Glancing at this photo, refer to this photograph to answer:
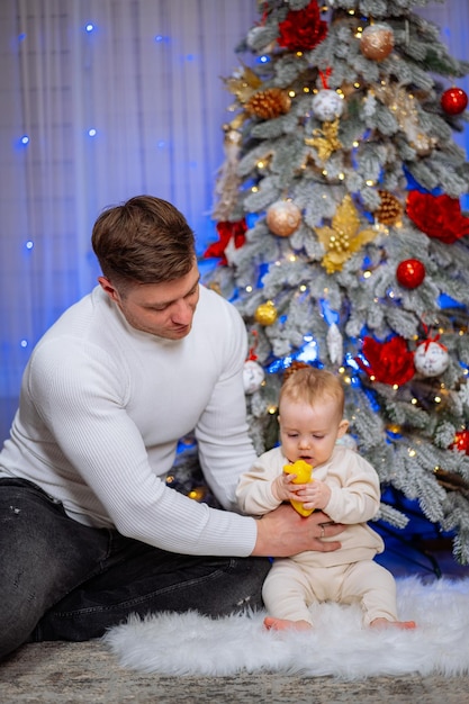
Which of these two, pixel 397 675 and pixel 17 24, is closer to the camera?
pixel 397 675

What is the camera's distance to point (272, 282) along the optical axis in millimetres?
2922

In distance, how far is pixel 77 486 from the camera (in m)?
2.22

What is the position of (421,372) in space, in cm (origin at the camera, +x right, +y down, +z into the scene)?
(61, 7, 288)

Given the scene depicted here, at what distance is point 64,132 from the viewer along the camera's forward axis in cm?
395

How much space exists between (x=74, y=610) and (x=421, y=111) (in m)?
1.93

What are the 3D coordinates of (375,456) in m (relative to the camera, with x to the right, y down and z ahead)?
(0.45, 0.33, 2.80)

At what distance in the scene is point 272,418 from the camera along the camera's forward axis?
2.95 m

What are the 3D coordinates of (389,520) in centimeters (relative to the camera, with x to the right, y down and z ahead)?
(48, 52, 269)

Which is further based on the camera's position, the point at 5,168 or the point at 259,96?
the point at 5,168

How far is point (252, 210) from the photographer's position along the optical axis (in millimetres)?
2986

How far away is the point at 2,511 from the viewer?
207 centimetres

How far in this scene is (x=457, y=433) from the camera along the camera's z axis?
2.90 metres

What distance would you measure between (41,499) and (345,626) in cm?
80

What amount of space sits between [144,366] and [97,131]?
209 cm

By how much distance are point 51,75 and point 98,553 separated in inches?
97.6

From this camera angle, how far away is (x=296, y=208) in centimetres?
291

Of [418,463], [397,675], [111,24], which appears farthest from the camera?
[111,24]

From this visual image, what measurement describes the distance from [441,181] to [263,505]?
1.36 m

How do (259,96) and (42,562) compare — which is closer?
(42,562)

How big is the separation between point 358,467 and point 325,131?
4.10 feet

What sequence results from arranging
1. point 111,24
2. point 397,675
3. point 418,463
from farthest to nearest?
point 111,24, point 418,463, point 397,675

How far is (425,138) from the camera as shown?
9.57 ft
